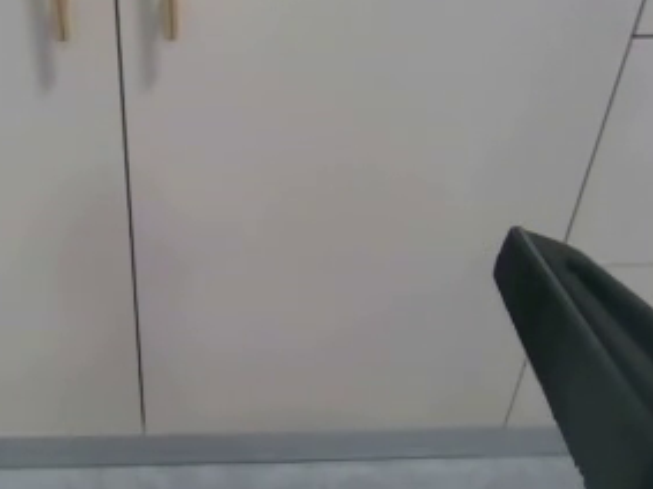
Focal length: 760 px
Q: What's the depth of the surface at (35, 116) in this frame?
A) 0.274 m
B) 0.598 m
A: B) 0.598 m
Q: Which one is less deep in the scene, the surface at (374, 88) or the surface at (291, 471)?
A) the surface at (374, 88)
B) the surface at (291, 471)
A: A) the surface at (374, 88)
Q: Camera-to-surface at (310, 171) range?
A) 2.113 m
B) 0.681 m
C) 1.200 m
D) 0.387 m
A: B) 0.681 m
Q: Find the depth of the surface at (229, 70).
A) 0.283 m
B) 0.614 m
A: B) 0.614 m
